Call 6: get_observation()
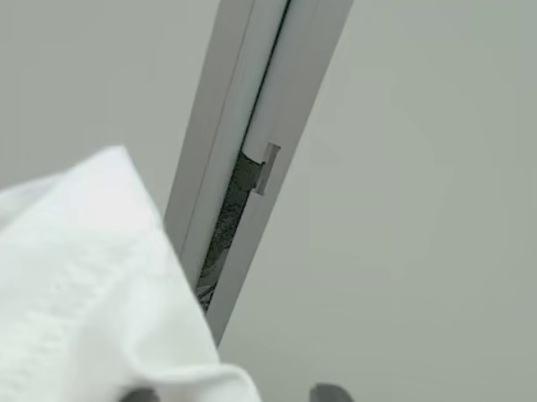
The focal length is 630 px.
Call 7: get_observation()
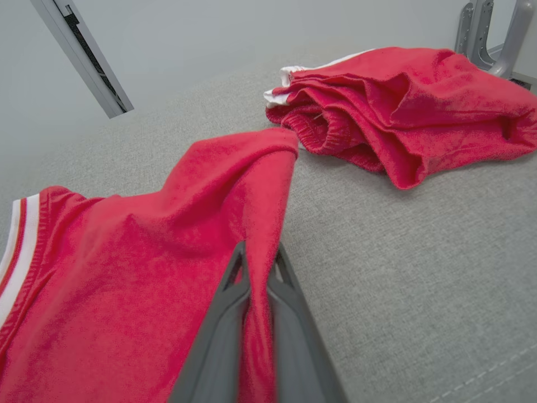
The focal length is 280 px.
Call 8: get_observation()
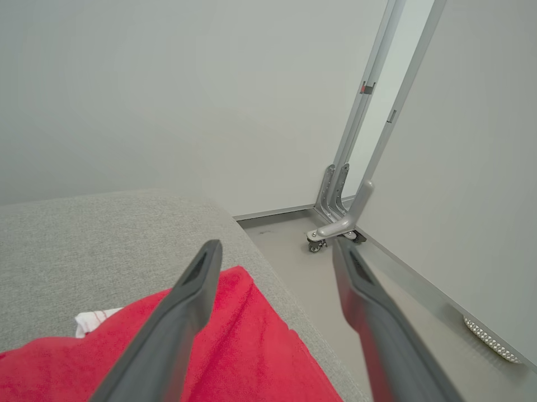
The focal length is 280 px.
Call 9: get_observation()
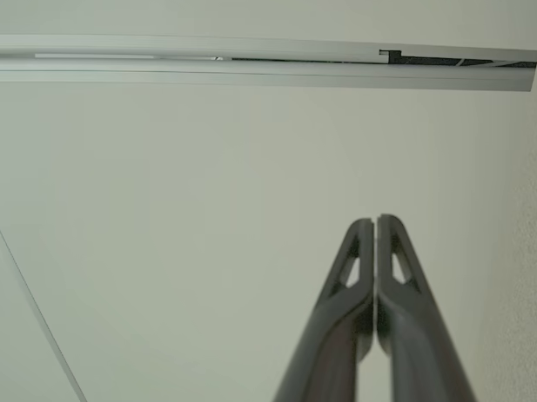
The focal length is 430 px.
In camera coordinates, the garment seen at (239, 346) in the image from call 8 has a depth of 18.4 centimetres.
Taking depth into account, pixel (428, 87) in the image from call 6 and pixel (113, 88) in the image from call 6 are 19.5 centimetres apart.
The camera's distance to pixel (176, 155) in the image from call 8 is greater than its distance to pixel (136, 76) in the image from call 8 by 12.0 centimetres.
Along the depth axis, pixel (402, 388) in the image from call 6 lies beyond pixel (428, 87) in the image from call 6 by 7.1 centimetres.
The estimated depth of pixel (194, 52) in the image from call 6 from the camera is 41.1 centimetres.
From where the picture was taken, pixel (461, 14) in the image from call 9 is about 58.6 centimetres away.
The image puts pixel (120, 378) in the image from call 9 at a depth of 108.0 centimetres.
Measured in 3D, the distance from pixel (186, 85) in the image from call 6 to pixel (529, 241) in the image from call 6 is 23.5 centimetres.
